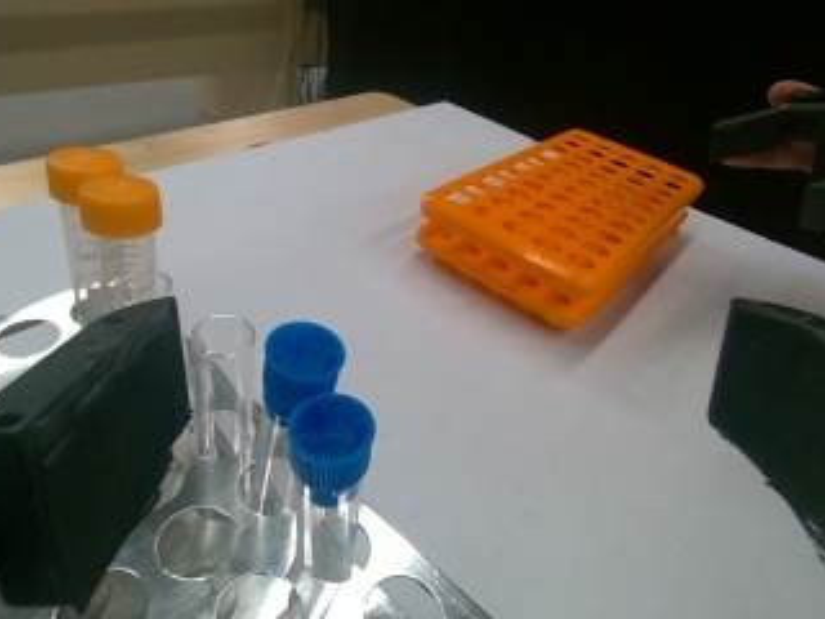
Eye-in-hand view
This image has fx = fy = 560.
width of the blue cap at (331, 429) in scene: 1.4cm
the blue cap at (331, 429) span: 2.1cm
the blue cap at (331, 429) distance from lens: 10.7cm
